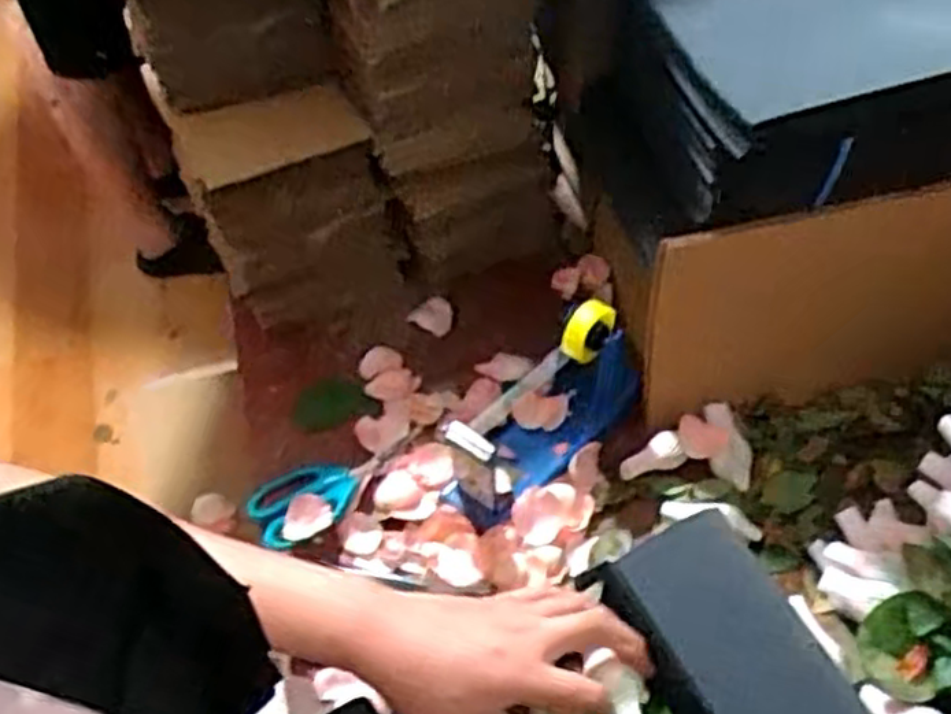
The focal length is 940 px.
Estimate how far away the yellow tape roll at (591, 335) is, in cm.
75.9
